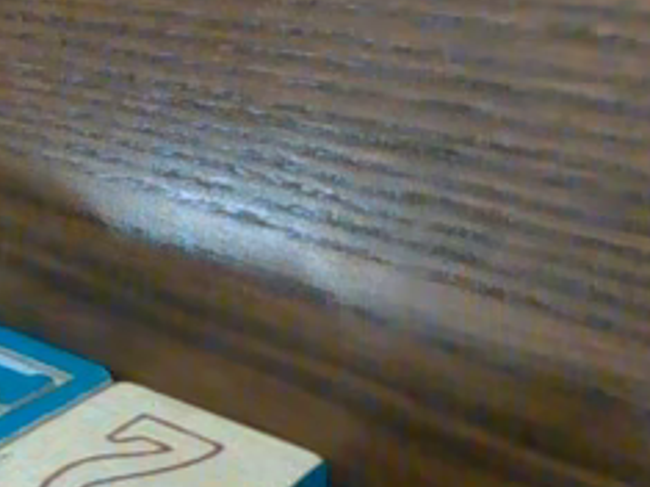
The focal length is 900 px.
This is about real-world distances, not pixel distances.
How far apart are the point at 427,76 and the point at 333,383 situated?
34 millimetres

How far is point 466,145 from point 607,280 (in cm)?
1.7

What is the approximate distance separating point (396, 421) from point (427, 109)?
1.26 inches

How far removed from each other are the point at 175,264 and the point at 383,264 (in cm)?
2.8

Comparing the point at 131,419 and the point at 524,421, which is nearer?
the point at 524,421

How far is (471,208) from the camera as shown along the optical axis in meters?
0.080

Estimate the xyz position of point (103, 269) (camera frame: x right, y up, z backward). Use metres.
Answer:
(-0.027, -0.003, -0.110)

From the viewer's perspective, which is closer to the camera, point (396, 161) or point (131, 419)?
point (396, 161)

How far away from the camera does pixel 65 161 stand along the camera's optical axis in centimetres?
10.8

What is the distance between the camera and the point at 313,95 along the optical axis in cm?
8.6

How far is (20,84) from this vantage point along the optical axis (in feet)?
0.358

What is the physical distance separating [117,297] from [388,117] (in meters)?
0.046

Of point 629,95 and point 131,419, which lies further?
point 131,419

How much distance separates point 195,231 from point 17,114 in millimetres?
30

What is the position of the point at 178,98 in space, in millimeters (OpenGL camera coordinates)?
(-15, 15, -96)

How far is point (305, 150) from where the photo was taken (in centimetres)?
8.8

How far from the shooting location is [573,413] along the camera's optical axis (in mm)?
79

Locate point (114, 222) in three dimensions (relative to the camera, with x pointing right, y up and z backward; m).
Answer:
(-0.025, 0.002, -0.107)

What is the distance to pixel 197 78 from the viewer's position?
9.3cm

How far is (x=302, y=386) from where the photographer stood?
0.316ft

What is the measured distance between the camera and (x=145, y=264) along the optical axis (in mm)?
105
